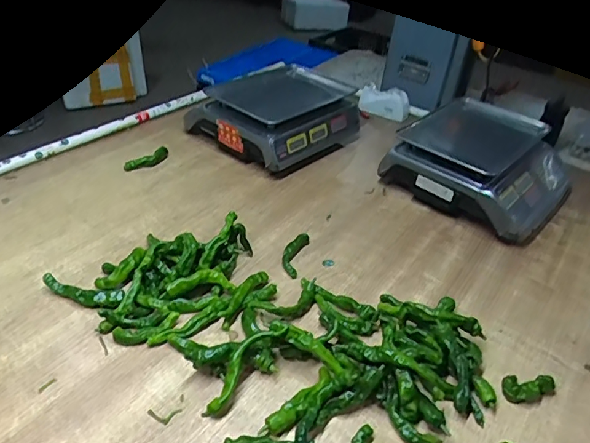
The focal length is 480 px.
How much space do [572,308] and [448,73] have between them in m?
0.931

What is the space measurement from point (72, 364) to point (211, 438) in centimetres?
22.8

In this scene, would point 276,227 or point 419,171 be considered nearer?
point 276,227

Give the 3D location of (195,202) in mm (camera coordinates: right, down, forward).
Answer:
(-213, -41, 1029)

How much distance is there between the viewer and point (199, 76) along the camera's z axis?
2108 millimetres

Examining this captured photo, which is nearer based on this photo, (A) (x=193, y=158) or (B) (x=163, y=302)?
(B) (x=163, y=302)

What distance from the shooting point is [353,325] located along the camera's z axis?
2.452ft

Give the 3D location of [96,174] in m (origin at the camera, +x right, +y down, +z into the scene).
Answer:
(-0.451, -0.107, 1.100)

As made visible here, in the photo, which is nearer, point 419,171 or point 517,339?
point 517,339

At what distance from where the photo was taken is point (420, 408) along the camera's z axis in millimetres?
629

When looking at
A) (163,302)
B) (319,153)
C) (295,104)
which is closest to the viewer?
(163,302)

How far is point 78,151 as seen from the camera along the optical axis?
117.8 centimetres

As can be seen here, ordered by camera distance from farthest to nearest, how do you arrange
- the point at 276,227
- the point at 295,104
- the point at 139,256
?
the point at 295,104, the point at 276,227, the point at 139,256

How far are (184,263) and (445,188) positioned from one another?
0.592 metres

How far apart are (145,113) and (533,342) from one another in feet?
3.583

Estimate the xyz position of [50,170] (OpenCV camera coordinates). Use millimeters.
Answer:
(-551, -114, 1090)

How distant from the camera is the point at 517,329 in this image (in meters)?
0.802

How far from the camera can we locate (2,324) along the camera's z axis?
72.1cm

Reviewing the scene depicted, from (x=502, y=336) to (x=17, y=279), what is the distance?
31.47 inches

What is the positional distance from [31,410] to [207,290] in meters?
0.287

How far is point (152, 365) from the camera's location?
68.1 centimetres

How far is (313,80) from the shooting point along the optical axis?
142.1 cm

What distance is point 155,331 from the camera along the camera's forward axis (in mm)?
709
